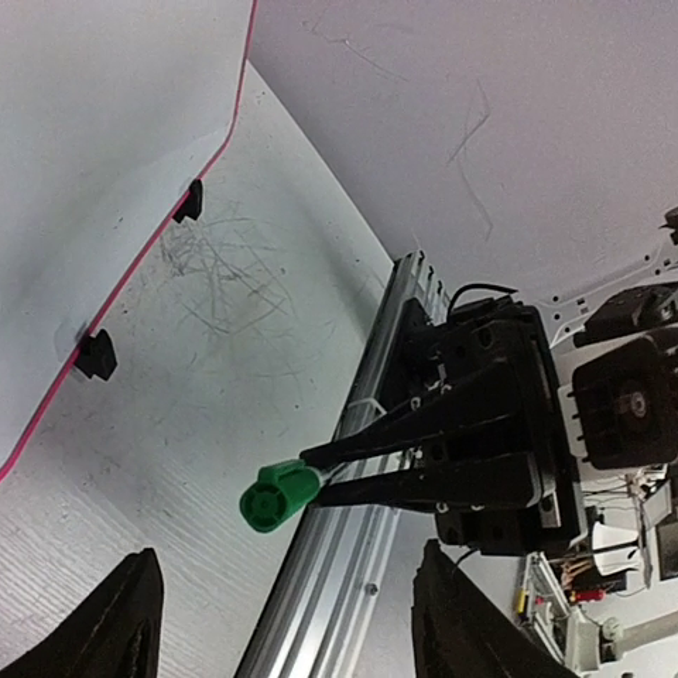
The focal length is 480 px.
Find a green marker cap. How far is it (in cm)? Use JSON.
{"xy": [286, 486], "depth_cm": 13.5}
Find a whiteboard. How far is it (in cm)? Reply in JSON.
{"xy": [31, 137], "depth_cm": 14.7}
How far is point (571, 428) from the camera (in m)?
0.140
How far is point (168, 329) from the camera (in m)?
0.328
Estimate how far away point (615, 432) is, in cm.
11.8
